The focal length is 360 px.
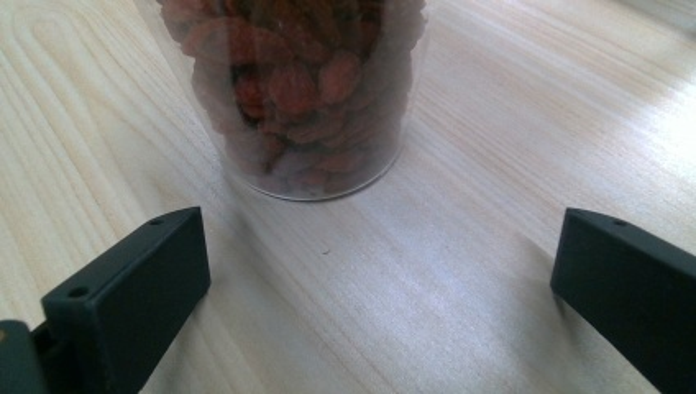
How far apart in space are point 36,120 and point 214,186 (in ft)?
0.148

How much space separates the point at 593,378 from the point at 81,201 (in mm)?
92

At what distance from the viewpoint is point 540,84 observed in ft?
0.270

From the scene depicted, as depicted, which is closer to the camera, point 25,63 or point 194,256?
point 194,256

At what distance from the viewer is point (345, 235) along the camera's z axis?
6.4cm

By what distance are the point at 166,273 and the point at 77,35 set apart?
8.4cm

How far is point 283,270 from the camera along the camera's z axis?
0.061 metres

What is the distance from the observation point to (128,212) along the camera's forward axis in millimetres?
66

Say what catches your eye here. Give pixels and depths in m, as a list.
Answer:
- jar [301,91]: 0.046 m

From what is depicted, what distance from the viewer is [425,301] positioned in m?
0.058

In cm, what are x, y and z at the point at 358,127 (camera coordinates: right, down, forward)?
(0.2, -1.0, 5.4)

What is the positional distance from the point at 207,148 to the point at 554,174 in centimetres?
7.0

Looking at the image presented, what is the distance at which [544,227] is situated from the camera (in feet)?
0.212

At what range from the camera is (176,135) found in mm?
75

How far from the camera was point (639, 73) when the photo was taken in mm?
84

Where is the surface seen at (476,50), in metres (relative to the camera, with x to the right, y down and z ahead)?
(0.032, -0.036, 0.088)

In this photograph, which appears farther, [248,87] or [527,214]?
[527,214]
